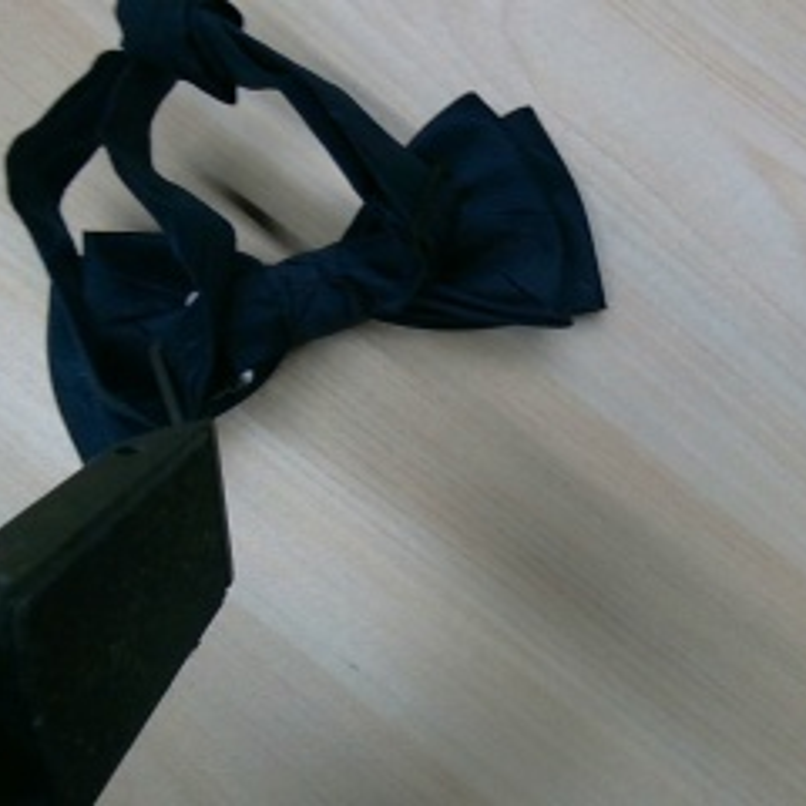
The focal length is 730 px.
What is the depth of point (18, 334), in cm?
16.0
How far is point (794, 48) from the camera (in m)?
0.166
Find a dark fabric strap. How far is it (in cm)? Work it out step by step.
Location: (179, 320)
Opposite edges: (39, 248), (528, 111)
Size in the image = sqrt((528 - 39)**2 + (248 - 111)**2) = 508 px
Actual size ~ 10.6 cm
Depth = focal length * actual size / size in the image = 730 * 10.6 / 508 = 15.2 cm
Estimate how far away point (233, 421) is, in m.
0.160
